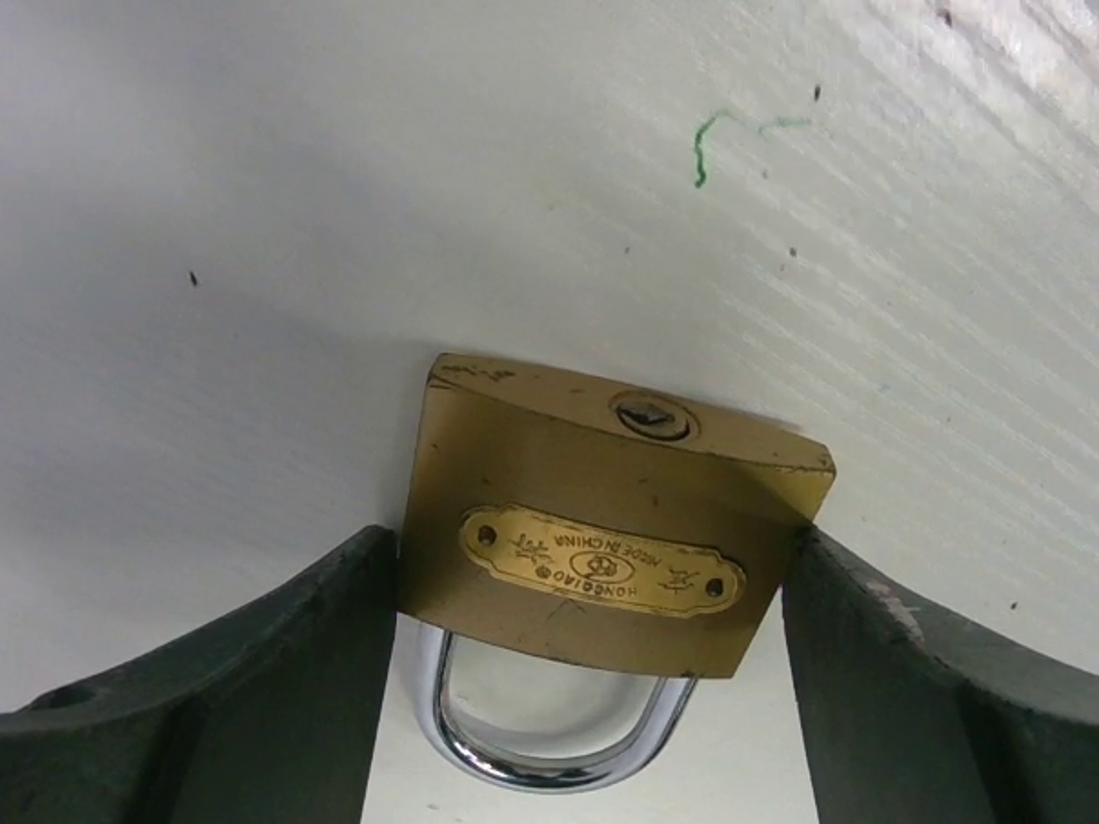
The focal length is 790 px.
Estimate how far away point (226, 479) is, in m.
0.142
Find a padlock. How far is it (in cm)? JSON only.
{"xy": [614, 501], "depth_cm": 12.7}
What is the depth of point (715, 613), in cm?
13.7
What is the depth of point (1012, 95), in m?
0.108
